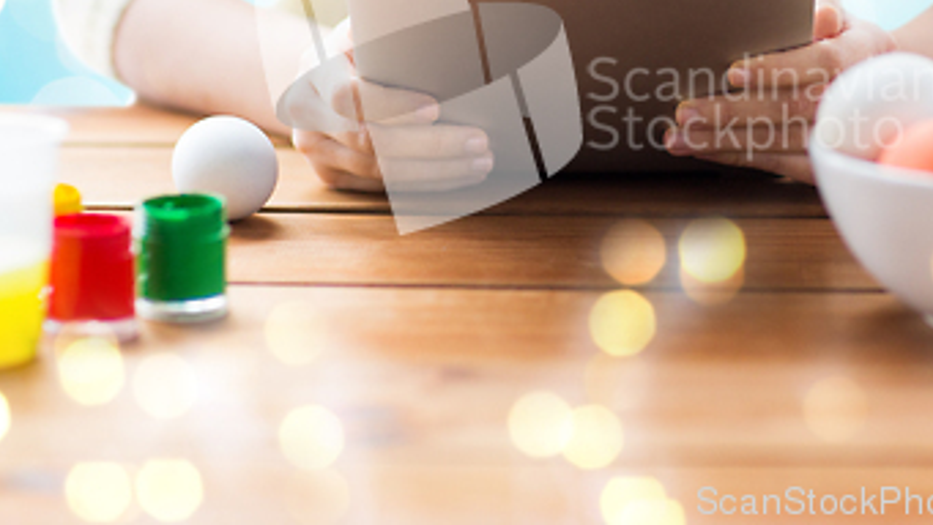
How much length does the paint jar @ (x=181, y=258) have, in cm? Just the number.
4.8

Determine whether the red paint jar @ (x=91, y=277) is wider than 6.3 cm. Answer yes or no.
no

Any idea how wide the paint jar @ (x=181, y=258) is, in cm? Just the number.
3.3

